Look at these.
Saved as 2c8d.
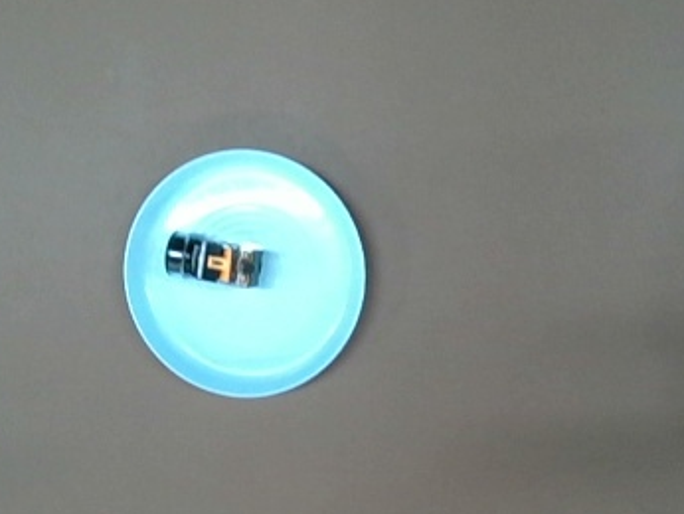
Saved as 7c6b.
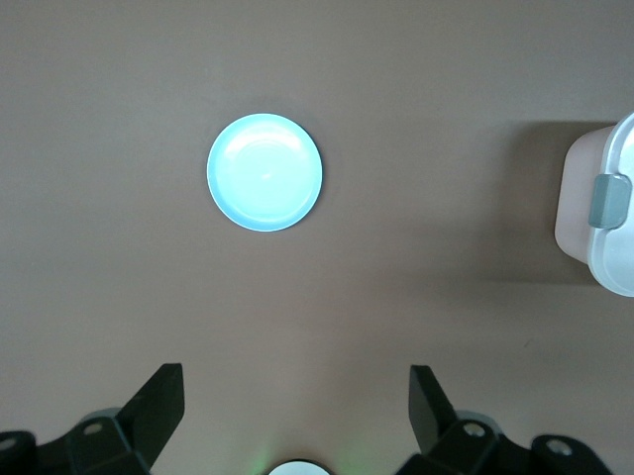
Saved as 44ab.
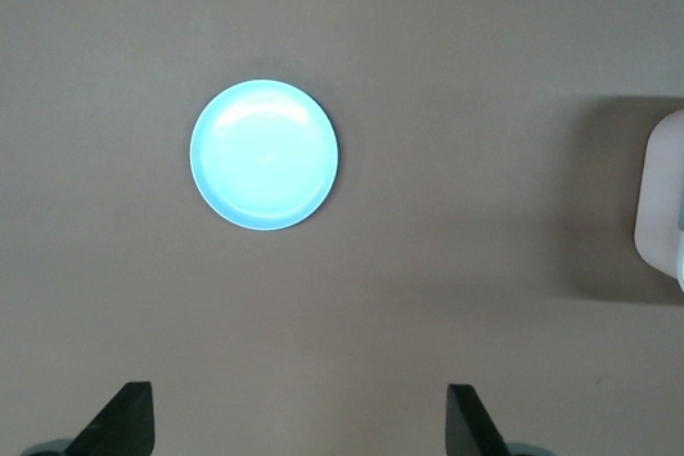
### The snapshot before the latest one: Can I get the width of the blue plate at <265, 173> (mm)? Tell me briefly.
roughly 186 mm

